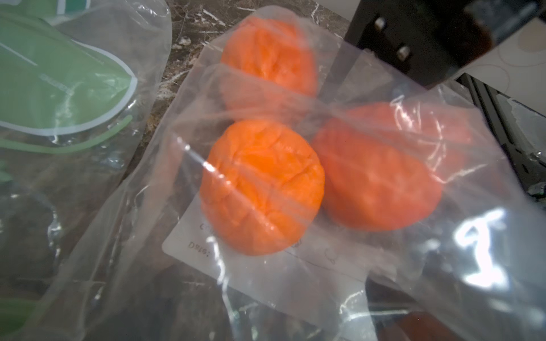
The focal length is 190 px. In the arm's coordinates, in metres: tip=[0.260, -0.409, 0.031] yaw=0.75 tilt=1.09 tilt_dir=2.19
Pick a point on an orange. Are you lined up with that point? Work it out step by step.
Orange: pixel (268, 50)
Going straight down, the gripper lands at: (262, 282)
Error right in the picture ≈ -0.012 m, after correcting for the viewing angle (in raw pixels, the point is right of the landing spot)
Error up in the picture ≈ 0.122 m
Picture right, in the arm's axes = (cos(yaw), sin(yaw)) = (cos(0.75), sin(0.75)) = (0.732, 0.682)
Picture up, in the arm's axes = (-sin(yaw), cos(yaw)) = (-0.682, 0.732)
Move = error right × picture right + error up × picture up = -0.012 × (0.732, 0.682) + 0.122 × (-0.682, 0.732) = (-0.092, 0.081) m
Goal = tip + move = (0.260, -0.409) + (-0.092, 0.081) = (0.168, -0.328) m
Length of the move = √((-0.092)² + 0.081²) = 0.123 m
Lined up (within 0.02 m)? 0.123 ≥ 0.02, so no
